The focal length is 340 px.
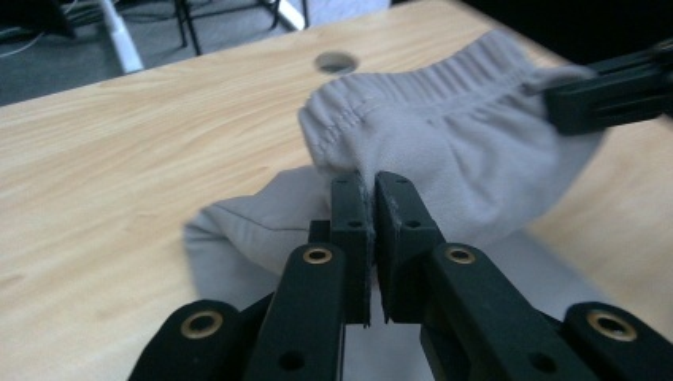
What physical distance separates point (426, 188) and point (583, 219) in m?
0.230

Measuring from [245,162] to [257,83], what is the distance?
11.3 cm

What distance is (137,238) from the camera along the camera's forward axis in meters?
0.240

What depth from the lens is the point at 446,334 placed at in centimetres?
6.9

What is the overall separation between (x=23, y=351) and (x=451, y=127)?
259 mm

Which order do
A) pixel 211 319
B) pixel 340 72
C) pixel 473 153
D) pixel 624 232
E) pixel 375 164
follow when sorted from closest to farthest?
pixel 211 319
pixel 375 164
pixel 473 153
pixel 624 232
pixel 340 72

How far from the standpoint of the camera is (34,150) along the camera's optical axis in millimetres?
285

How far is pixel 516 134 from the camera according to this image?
15.0 cm

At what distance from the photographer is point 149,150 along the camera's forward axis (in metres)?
0.292

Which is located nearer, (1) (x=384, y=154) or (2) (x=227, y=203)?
(1) (x=384, y=154)

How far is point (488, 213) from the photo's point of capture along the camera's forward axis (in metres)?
0.134

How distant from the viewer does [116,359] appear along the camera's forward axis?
0.193 m

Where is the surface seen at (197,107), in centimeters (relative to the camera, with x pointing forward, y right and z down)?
(33.0, -13.2, -8.0)

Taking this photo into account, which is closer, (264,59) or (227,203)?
(227,203)

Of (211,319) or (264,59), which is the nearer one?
(211,319)

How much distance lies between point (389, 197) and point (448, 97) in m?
0.088

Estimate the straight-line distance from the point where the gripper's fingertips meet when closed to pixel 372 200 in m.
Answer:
0.011

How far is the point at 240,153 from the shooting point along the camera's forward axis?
0.972 ft

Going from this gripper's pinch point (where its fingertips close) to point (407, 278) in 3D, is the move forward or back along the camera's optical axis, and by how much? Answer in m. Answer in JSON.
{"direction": "back", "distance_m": 0.035}

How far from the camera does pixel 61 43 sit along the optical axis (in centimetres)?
148.5

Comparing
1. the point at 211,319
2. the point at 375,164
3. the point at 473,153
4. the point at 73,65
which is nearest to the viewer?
the point at 211,319

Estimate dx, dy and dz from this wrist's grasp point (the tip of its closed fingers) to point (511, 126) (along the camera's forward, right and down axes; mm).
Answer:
(38, 67, -35)

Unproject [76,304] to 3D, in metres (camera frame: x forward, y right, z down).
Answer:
(0.211, -0.159, 0.071)

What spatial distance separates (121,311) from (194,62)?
272 mm

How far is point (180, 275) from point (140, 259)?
0.102 feet

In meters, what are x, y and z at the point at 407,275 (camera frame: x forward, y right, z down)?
(0.077, 0.016, 0.019)

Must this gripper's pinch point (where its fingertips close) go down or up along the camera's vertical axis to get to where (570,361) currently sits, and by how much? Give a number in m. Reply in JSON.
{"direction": "down", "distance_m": 0.017}
